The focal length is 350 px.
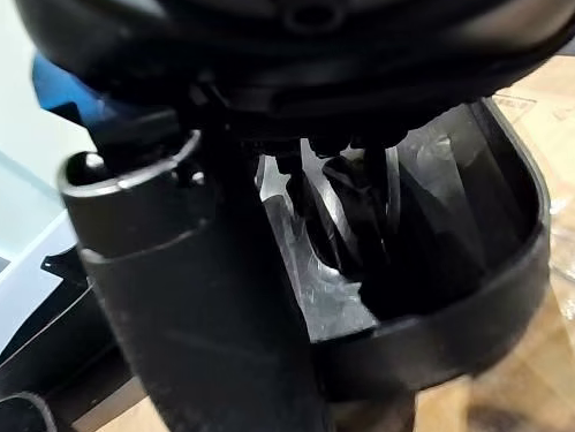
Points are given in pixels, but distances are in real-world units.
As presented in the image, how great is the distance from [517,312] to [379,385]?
4.8 centimetres

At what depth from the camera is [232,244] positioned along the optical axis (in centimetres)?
6.8

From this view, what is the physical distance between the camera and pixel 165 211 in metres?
0.062

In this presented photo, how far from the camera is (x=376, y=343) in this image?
104mm

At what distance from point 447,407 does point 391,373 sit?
1.20 inches

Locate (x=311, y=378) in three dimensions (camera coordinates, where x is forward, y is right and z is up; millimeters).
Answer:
(86, 6, -41)

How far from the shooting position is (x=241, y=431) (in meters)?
0.077

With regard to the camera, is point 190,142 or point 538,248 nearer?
point 190,142

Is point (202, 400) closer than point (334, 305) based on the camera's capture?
Yes

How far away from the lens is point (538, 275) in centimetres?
10.4

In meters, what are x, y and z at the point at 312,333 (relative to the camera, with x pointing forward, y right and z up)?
(0.118, 0.008, -0.040)

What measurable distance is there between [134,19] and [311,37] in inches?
0.96

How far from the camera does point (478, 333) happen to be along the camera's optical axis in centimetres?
10.5

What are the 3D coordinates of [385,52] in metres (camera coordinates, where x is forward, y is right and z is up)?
(0.054, 0.015, 0.025)

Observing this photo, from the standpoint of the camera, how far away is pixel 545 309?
121 millimetres

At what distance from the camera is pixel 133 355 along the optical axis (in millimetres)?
70

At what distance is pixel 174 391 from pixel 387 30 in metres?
0.076

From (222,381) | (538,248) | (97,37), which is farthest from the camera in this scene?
(538,248)

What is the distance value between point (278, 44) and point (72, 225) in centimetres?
4.7

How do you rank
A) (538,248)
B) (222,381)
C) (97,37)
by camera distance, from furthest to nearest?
1. (538,248)
2. (222,381)
3. (97,37)

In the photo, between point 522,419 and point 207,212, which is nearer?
point 207,212

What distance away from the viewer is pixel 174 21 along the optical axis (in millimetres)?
49

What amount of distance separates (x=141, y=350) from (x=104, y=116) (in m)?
0.045
